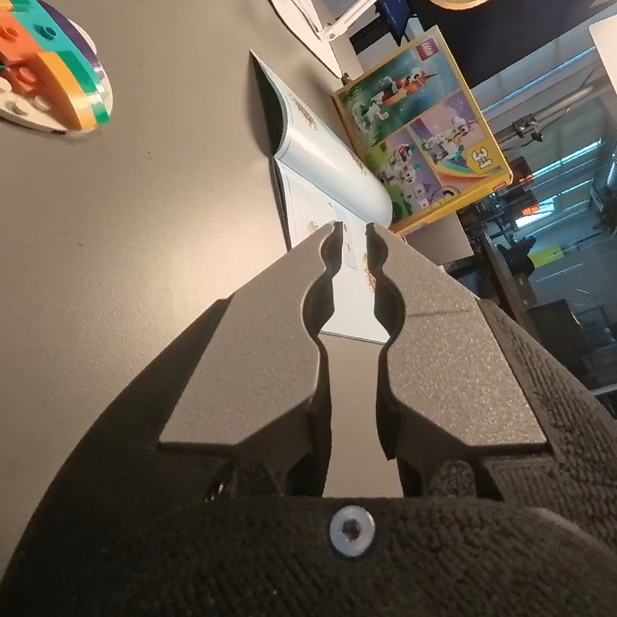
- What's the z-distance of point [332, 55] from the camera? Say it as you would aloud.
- fifty-three centimetres
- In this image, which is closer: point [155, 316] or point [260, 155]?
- point [155, 316]
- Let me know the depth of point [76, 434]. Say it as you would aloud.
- twelve centimetres
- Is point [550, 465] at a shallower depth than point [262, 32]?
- yes
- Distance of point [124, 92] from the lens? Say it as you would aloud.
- eighteen centimetres
